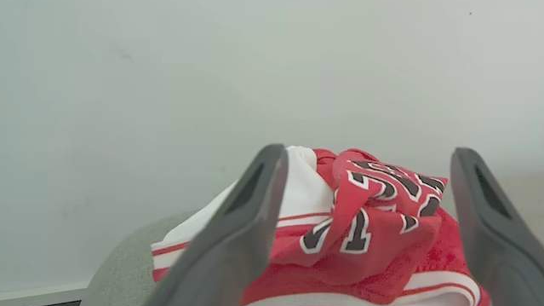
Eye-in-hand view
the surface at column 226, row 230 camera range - 9 centimeters
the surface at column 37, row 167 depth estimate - 62 centimeters
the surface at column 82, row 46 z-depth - 56 centimeters
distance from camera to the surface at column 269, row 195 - 10 centimeters
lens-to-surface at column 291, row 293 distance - 22 centimeters
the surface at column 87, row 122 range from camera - 60 centimeters
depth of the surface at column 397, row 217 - 18 centimeters
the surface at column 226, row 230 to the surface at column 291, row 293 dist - 15 centimeters
